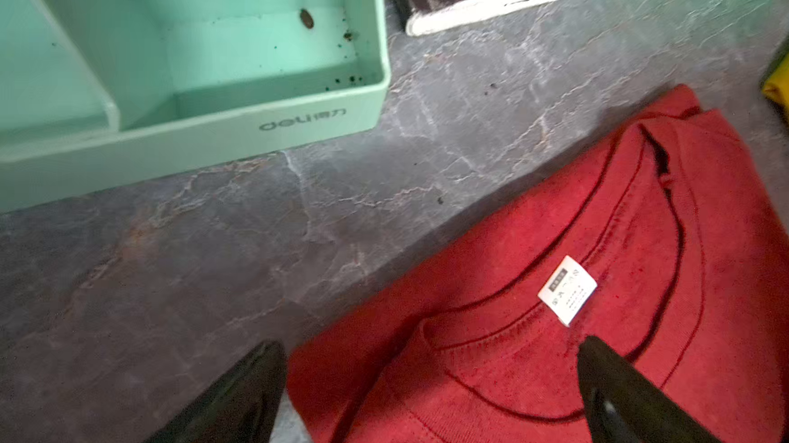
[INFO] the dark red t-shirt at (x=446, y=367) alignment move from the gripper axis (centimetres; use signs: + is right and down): (0.7, 3.7)
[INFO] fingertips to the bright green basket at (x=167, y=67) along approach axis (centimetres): 7.1
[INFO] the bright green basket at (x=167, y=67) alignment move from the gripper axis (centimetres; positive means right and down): (-11.0, -7.0)
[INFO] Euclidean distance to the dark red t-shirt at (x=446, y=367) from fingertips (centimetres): 4.2
